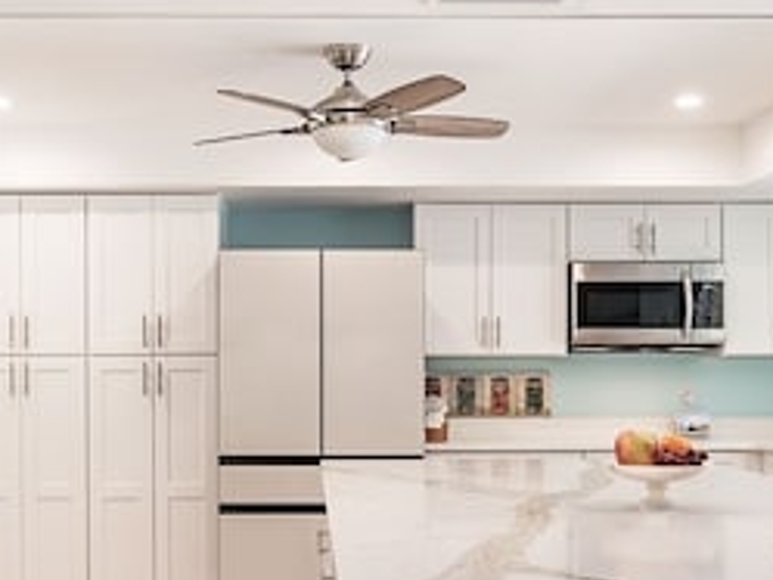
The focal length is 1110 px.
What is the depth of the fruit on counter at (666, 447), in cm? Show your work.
Endpoints: (613, 450), (708, 452)
Actual size ≈ 21.7 cm
Size in pixels = sqrt((708 - 613)^2 + (452 - 450)^2) = 95 px
Depth = focal length * actual size / size in pixels = 1110 * 21.7 / 95 = 253.5 cm
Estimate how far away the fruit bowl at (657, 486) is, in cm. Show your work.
Endpoints: (612, 468), (702, 468)
Actual size ≈ 20.2 cm
Size in pixels = 702 - 612 = 90 px
Depth = focal length * actual size / size in pixels = 1110 * 20.2 / 90 = 249.1 cm
